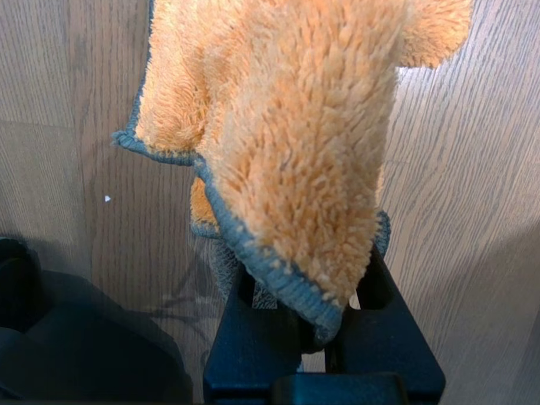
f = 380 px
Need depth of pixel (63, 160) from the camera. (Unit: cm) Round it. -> 43 cm
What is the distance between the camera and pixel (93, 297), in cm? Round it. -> 52 cm
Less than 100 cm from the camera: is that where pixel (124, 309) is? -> yes
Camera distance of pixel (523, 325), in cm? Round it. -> 49 cm
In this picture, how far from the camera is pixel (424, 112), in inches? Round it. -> 15 in
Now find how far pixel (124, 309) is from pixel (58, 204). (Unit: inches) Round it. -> 7 in
